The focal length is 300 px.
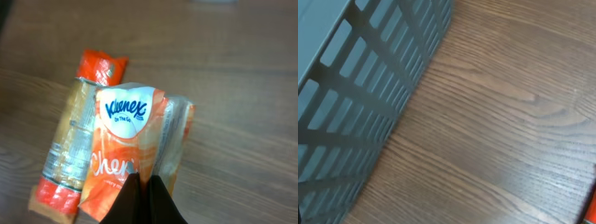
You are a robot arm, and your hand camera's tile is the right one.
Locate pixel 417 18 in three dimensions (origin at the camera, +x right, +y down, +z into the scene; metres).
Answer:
(-0.025, -0.080, 0.254)

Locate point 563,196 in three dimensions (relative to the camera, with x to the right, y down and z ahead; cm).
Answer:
(13.7, 9.8, 34.7)

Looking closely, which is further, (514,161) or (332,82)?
(514,161)

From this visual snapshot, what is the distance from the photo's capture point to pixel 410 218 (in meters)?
0.367

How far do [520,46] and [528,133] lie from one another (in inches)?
4.49

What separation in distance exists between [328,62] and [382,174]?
0.233m

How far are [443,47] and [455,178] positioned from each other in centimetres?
17.2

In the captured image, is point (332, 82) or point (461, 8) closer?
point (332, 82)

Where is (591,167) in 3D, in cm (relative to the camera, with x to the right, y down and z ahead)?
(17.1, 6.6, 34.9)

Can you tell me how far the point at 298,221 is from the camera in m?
0.097

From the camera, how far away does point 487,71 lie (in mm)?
385

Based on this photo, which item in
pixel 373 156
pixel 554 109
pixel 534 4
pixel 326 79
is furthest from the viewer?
pixel 534 4

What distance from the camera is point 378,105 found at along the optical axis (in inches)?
10.63

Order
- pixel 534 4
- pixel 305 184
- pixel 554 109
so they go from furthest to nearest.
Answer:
pixel 534 4, pixel 554 109, pixel 305 184

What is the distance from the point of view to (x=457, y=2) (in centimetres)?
40.8

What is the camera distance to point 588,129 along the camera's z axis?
0.356 meters

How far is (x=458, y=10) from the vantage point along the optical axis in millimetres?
406

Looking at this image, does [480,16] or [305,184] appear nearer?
[305,184]

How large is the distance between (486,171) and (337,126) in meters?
0.207

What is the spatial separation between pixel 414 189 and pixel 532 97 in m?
0.186

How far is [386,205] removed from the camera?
0.373m

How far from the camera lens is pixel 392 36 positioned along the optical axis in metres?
0.223

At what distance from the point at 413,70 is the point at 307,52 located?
0.194m
